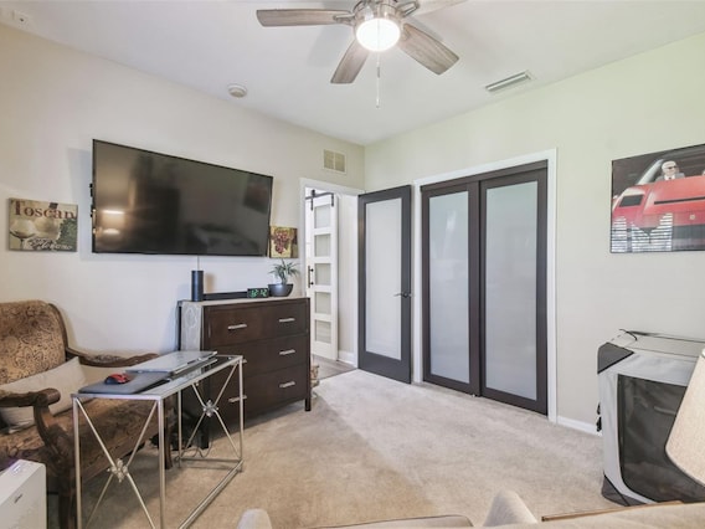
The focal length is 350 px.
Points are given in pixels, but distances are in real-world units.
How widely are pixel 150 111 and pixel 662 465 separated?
405 cm

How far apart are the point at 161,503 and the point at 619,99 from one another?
3.76 metres

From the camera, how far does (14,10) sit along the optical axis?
7.01ft

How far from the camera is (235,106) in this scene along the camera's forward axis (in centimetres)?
332

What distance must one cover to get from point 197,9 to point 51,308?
2070 millimetres

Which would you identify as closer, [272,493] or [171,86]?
[272,493]

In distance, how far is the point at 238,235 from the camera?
3.26 metres

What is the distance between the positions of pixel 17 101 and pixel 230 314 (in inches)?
74.9

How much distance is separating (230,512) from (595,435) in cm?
263

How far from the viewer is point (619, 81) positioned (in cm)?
252

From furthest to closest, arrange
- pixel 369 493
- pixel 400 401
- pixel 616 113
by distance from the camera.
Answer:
pixel 400 401, pixel 616 113, pixel 369 493

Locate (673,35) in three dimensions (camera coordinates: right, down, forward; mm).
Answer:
(2119, -1510, 2218)

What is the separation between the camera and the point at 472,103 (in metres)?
3.25

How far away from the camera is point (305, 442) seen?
8.58 ft

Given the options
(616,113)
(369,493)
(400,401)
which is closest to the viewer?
(369,493)

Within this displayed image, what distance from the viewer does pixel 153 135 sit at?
285cm

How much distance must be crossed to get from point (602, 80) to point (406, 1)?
5.97 ft

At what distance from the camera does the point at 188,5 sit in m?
2.06

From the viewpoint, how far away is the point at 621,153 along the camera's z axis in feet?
8.24

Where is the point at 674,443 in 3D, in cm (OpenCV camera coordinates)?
(78, 43, 81)

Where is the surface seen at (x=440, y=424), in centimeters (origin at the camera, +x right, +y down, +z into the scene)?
(73, 132, 287)

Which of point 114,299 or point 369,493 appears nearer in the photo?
point 369,493

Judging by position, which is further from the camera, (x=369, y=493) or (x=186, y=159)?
(x=186, y=159)
